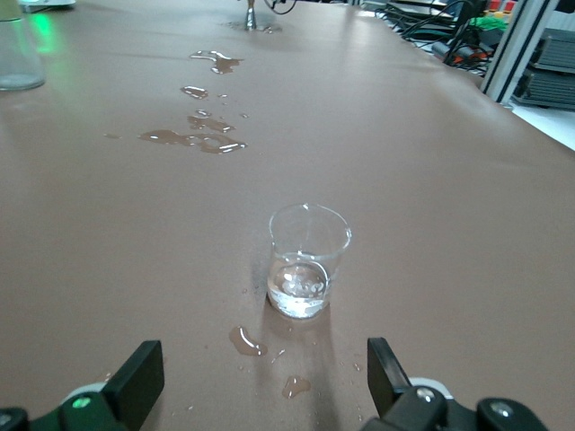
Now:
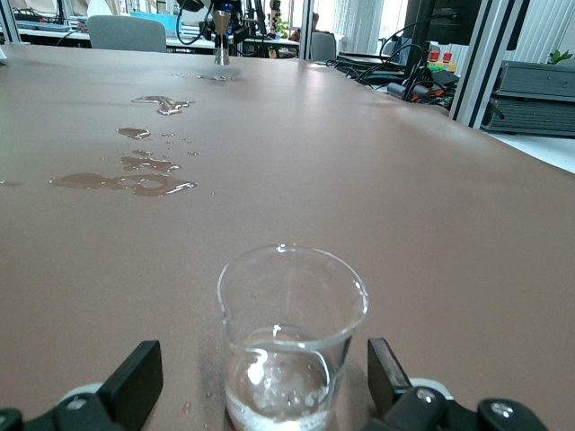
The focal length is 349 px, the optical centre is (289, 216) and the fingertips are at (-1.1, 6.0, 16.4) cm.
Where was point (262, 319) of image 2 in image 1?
[291, 247]
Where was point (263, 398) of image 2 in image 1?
[289, 286]
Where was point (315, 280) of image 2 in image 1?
[324, 226]
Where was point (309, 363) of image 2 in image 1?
[317, 275]
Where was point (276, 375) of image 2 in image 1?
[297, 280]
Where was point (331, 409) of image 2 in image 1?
[326, 299]
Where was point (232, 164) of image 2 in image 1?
[275, 128]
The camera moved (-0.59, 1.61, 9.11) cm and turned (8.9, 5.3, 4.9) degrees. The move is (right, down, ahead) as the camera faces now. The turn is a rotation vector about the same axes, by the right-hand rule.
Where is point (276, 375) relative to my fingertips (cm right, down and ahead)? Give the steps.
Match in image 1: (297, 280)
Lens distortion: small
With the camera's turn undone = (297, 280) rotated by (-8.9, -5.3, -4.9) degrees = (272, 339)
Disparity in y = 339 − 375 = -36 px
Pixels from centre = 339 − 216 = 123 px
Depth = (focal length × move down − pixels from centre × move ahead) / disparity = (349 × 1.61 − 123 × 9.11) / (-36) = (561.89 − 1120.53) / (-36) = -558.64 / (-36) = 15.5 cm
Right of the camera = (x − centre x) × depth / focal length = (276 − 289) × 15.5 / 349 = -0.6 cm
Down from the camera = (y − centre y) × depth / focal length = (375 − 216) × 15.5 / 349 = 7.1 cm
From the fingertips = (right, down, depth) − fingertips = (-0.6, 7.1, 15.5) − (-1.1, 6.0, 16.4) = (0.5, 1.1, -0.9) cm
Between the fingers? maybe
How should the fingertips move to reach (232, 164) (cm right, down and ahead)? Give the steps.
Match in image 1: (275, 128)
Lens distortion: small
With the camera's turn undone = (275, 128) rotated by (-8.9, -5.3, -4.9) degrees = (238, 186)
Disparity in y = 186 − 164 = 22 px
Pixels from centre = 186 − 216 = -30 px
Depth = (focal length × move down − pixels from centre × move ahead) / disparity = (349 × 1.61 − (-30) × 9.11) / 22 = (561.89 − (-273.3)) / 22 = 835.19 / 22 = 38.0 cm
Right of the camera = (x − centre x) × depth / focal length = (232 − 289) × 38.0 / 349 = -6.2 cm
Down from the camera = (y − centre y) × depth / focal length = (164 − 216) × 38.0 / 349 = -5.7 cm
From the fingertips = (right, down, depth) − fingertips = (-6.2, -5.7, 38.0) − (-1.1, 6.0, 16.4) = (-5.1, -11.7, 21.6) cm
Between the fingers? no
